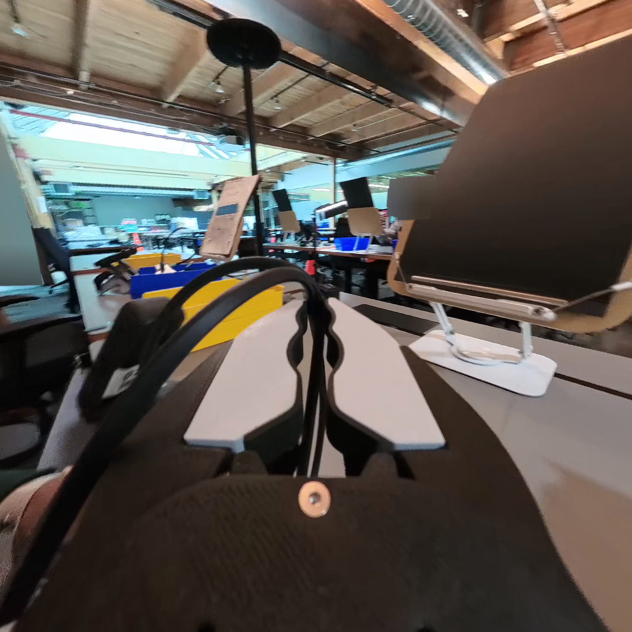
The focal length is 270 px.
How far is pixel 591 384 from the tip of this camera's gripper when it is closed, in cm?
53.8

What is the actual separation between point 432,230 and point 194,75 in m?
6.008

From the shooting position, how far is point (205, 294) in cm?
70.8

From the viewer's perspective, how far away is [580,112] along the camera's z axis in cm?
38.6

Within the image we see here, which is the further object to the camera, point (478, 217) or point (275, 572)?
point (478, 217)

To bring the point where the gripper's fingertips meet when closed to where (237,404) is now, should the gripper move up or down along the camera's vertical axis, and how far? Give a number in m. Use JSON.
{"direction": "down", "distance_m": 0.031}

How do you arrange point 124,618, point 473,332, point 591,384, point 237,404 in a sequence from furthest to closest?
point 473,332, point 591,384, point 237,404, point 124,618

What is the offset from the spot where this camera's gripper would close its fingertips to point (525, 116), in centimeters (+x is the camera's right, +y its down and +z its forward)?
(35.2, -32.8, 29.9)

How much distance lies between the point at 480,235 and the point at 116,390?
0.505 meters

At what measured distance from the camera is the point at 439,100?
3.696m

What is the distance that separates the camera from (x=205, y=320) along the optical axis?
3.11 inches

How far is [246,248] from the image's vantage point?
4.591 m

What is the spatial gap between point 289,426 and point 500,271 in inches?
17.11

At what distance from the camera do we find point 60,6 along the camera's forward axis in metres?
3.079

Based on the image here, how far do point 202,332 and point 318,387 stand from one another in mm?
76

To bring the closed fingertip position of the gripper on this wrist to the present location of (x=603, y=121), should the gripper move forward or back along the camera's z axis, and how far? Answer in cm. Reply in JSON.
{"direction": "forward", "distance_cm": 21.4}

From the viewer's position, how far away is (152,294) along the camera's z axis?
645mm

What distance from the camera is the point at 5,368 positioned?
2.548ft

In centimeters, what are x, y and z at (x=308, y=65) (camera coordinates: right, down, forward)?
(-11.0, -356.5, 377.1)

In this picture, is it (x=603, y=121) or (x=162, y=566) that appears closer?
(x=162, y=566)

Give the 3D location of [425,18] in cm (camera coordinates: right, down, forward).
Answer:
(99.1, -268.8, 239.4)

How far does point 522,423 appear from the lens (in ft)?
1.147

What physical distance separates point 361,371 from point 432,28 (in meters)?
3.828

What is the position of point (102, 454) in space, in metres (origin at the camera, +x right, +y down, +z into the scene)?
(-0.052, 0.034, 0.065)

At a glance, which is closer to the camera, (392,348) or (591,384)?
(392,348)

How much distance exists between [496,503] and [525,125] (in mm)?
602

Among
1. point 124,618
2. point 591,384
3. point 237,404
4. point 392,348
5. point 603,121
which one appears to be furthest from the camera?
point 591,384
